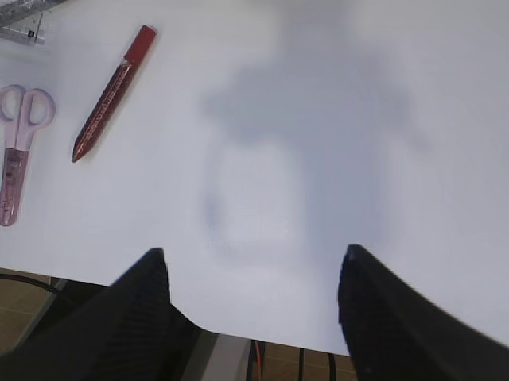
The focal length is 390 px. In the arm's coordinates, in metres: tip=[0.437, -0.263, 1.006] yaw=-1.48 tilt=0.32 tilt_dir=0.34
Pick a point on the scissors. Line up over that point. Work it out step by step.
Scissors: at (20, 127)
Spot straight below the gripper: (268, 177)
Gap right in the image ≈ -0.215 m
Gap up in the image ≈ 0.043 m
Image right, in the arm's axes = (cos(yaw), sin(yaw)) = (cos(-1.48), sin(-1.48)) = (0.091, -0.996)
Image up, in the arm's axes = (-sin(yaw), cos(yaw)) = (0.996, 0.091)
Move = gap right × image right + gap up × image up = -0.215 × (0.091, -0.996) + 0.043 × (0.996, 0.091) = (0.023, 0.218) m
Target = tip + move = (0.437, -0.263) + (0.023, 0.218) = (0.460, -0.045) m
Distance to move = √(0.023² + 0.218²) = 0.219 m
Already lined up (within 0.02 m)? 0.219 ≥ 0.02, so no
